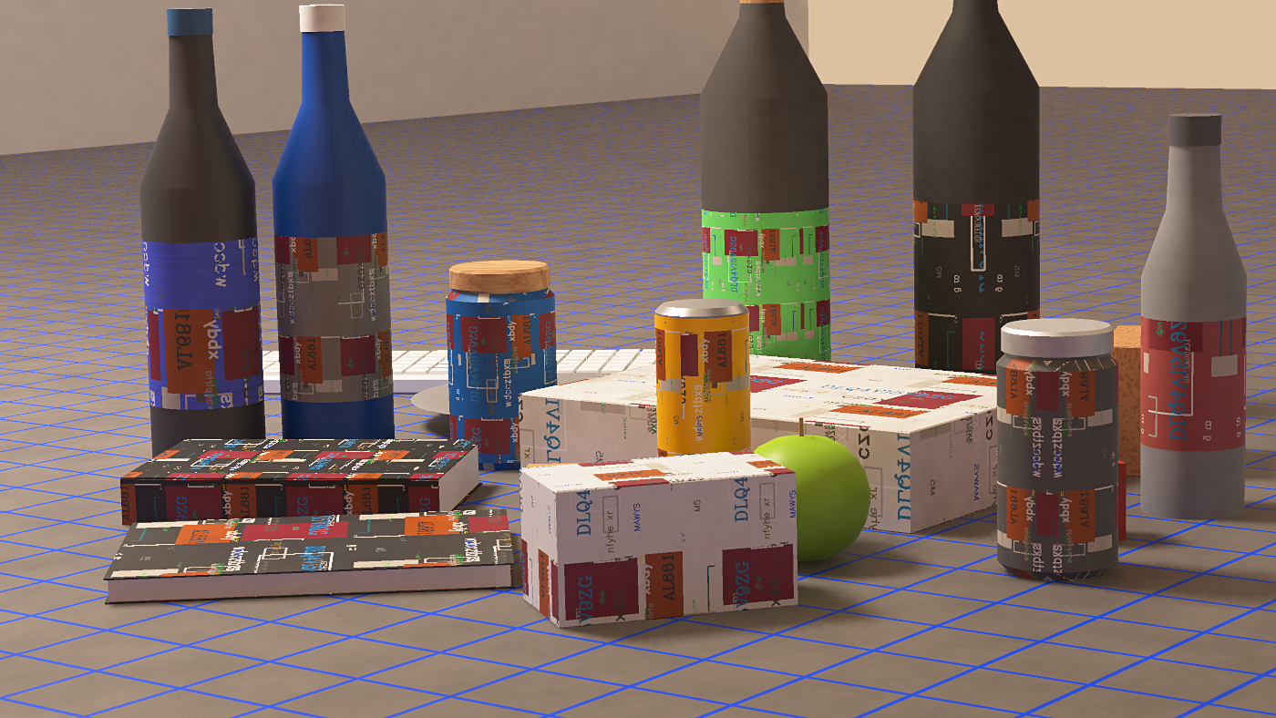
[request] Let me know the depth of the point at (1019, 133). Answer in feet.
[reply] 6.2
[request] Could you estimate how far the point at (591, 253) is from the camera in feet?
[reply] 10.2
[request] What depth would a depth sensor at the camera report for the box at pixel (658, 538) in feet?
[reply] 4.5
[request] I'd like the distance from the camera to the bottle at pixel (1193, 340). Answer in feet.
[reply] 5.2
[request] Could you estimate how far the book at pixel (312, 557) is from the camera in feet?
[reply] 4.9
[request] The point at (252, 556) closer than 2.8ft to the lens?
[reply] No.
